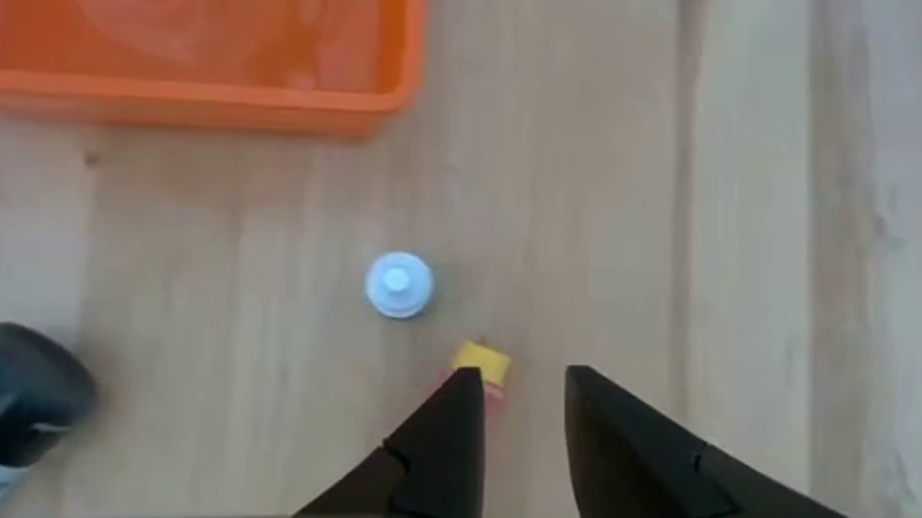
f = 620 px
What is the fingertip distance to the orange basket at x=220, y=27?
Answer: 15.9 cm
